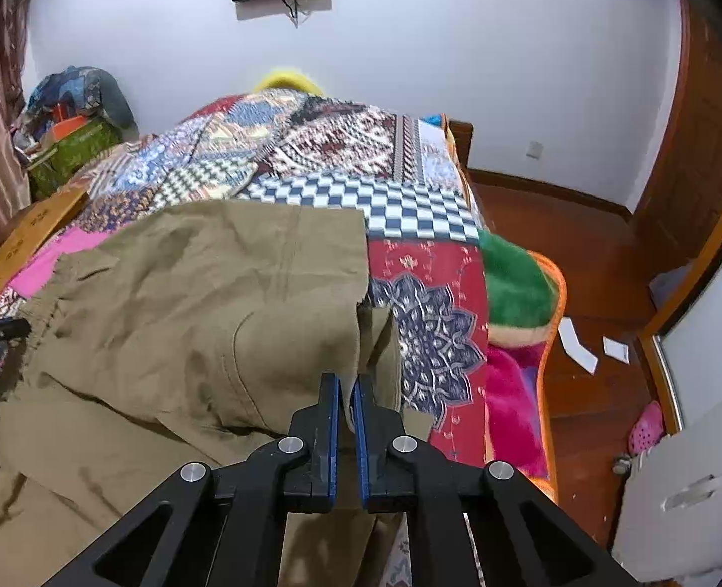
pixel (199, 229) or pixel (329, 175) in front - Pixel (199, 229).
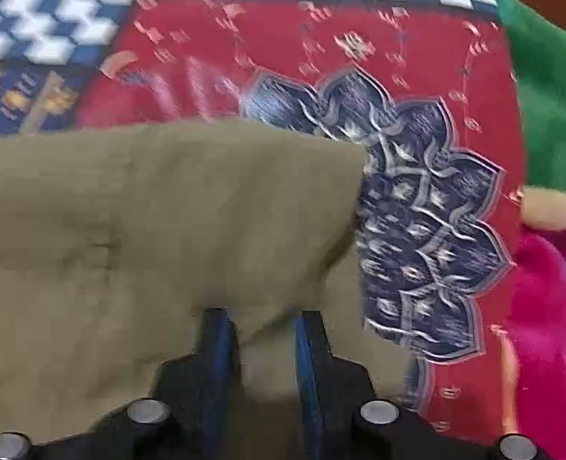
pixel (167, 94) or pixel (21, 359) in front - Pixel (21, 359).
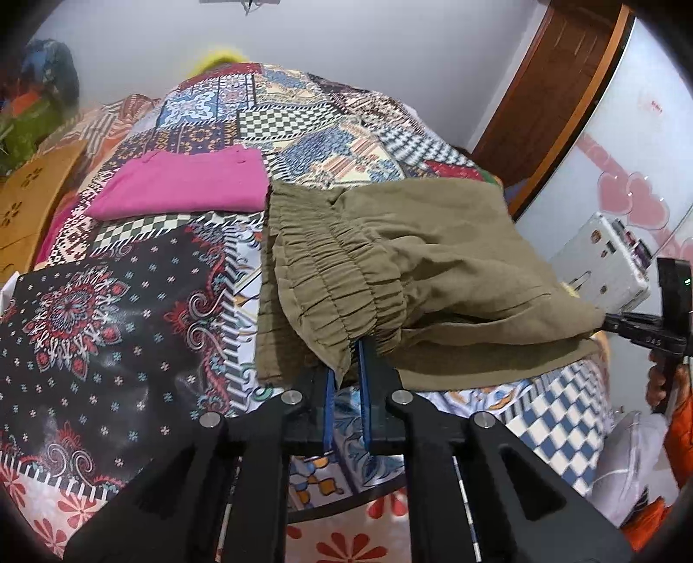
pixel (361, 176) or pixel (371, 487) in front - Pixel (371, 487).
